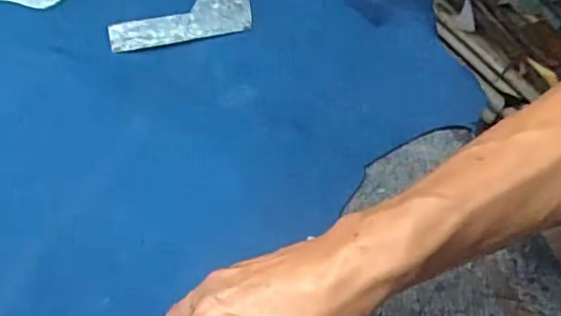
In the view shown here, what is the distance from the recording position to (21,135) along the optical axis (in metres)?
0.47

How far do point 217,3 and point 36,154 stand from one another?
21.7 centimetres

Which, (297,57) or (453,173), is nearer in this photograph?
(453,173)

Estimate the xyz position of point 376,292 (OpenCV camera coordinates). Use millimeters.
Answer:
(48, 67, 297)

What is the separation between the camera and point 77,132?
18.47 inches

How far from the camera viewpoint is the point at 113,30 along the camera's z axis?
1.732 feet

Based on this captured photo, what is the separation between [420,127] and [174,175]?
8.22 inches

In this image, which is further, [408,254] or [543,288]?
[543,288]

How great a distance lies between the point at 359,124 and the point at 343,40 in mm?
94

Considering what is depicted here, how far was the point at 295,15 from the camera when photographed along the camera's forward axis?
556 millimetres

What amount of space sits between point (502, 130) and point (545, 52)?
157.2 cm

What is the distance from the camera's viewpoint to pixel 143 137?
1.565 ft

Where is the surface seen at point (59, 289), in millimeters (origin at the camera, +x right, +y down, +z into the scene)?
(-154, 92, 412)

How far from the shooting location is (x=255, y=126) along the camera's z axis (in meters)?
0.50

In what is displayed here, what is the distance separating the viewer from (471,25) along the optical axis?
1788 mm

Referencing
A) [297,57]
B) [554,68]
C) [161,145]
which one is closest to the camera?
[161,145]

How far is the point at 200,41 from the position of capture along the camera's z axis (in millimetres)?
537

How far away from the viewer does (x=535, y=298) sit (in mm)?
429

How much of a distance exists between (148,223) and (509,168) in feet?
0.85

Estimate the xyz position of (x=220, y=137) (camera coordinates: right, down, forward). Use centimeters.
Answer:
(-4.9, -1.7, 48.8)

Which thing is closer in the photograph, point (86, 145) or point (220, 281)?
point (220, 281)

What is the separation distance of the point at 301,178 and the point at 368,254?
6.96 inches

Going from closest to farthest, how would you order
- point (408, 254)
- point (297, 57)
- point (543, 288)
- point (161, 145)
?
1. point (408, 254)
2. point (543, 288)
3. point (161, 145)
4. point (297, 57)
